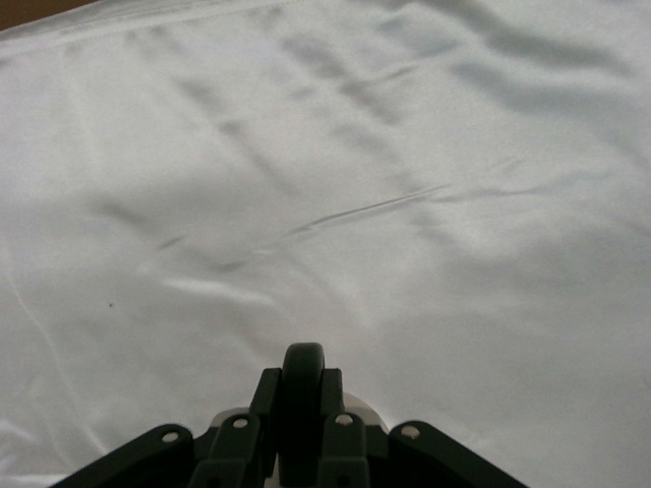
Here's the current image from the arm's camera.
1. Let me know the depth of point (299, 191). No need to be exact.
28 centimetres.
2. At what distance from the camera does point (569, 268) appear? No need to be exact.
27 centimetres.
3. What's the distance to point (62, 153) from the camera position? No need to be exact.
29 centimetres.
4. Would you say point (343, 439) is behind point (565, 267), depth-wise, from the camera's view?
No.
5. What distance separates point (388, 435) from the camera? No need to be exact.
12 centimetres.
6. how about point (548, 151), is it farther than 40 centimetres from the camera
No.
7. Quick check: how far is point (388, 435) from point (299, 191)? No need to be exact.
19 centimetres.
